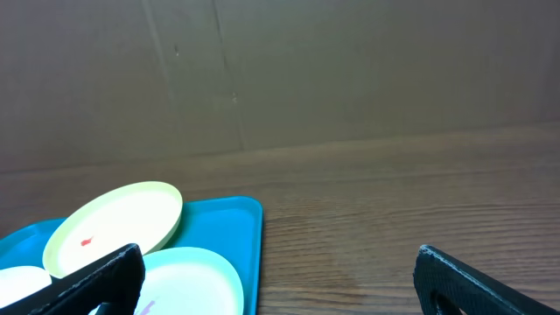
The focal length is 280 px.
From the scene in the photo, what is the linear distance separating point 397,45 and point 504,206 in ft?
1.07

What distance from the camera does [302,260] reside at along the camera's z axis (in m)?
0.33

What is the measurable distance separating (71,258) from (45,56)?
0.49 meters

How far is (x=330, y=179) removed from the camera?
0.48 m

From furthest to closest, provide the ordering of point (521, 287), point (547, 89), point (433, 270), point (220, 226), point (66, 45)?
point (66, 45) → point (547, 89) → point (220, 226) → point (521, 287) → point (433, 270)

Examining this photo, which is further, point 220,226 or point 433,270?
point 220,226

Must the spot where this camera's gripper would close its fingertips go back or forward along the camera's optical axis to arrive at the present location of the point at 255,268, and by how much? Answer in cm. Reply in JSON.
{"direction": "forward", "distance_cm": 22.0}

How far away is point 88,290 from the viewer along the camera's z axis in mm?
69

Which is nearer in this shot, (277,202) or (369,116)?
(277,202)

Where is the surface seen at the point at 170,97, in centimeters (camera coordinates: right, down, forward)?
(-23.6, -13.0, 62.3)

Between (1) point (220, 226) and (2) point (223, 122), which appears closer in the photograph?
(1) point (220, 226)

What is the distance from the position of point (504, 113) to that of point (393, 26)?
283 millimetres

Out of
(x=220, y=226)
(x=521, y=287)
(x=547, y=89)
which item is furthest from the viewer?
(x=547, y=89)

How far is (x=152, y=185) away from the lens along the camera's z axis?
47.0 cm

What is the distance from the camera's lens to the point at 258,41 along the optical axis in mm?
554

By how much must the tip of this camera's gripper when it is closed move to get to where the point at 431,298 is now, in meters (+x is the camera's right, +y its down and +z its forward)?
(0.047, 0.008, -0.010)

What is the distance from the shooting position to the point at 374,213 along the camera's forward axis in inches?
15.23

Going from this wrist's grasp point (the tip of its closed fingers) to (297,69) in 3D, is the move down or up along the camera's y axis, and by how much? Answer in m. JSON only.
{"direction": "up", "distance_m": 0.208}

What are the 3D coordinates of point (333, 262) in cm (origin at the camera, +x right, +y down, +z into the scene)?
(6.4, 12.1, 32.1)

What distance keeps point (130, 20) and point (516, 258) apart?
28.19 inches

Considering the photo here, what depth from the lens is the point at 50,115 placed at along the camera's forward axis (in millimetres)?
678

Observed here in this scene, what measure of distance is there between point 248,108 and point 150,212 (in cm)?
28.8

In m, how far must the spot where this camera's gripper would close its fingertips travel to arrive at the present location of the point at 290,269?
0.25

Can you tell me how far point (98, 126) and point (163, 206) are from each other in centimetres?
37.0

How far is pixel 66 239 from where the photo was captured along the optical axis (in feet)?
1.31

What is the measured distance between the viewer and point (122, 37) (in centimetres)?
58.1

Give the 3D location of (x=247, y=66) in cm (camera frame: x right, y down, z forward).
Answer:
(-6.1, -18.2, 57.6)
